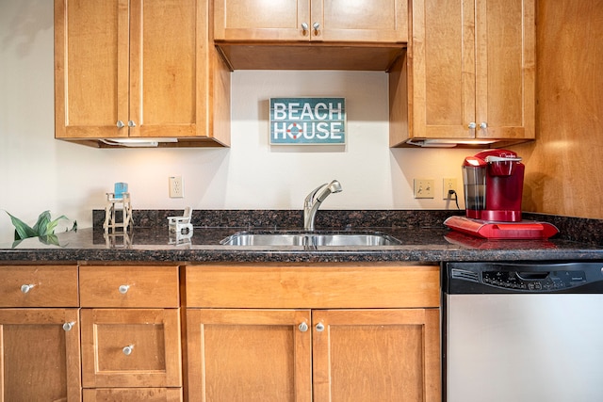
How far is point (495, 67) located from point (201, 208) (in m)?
1.53

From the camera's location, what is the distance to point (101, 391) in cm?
113

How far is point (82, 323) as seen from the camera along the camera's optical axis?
113 cm

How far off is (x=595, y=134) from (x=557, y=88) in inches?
10.6

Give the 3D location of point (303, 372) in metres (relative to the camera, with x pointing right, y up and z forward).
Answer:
(0.01, -0.56, 1.11)

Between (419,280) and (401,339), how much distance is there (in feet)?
0.68

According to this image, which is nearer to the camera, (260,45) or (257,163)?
(260,45)

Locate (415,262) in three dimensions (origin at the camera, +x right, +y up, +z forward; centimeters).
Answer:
(38, -20, 112)

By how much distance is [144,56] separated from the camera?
56.4 inches

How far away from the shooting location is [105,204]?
1798mm

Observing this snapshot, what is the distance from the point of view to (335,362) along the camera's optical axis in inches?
44.0

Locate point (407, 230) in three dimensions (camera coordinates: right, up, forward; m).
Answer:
(0.53, -0.14, 1.68)

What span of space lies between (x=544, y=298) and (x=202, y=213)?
1.48 m

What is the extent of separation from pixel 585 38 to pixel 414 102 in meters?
0.63

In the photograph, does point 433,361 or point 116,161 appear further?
point 116,161

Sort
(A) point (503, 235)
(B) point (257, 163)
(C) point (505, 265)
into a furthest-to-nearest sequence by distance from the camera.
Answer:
(B) point (257, 163) → (A) point (503, 235) → (C) point (505, 265)

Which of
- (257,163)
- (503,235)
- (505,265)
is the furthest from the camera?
(257,163)

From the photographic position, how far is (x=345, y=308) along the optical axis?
1.11m

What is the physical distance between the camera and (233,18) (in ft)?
4.72

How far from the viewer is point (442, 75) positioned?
1.45 metres

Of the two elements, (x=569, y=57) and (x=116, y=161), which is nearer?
(x=569, y=57)

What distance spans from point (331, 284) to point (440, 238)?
0.54 m

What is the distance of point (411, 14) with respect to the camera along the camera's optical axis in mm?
1437
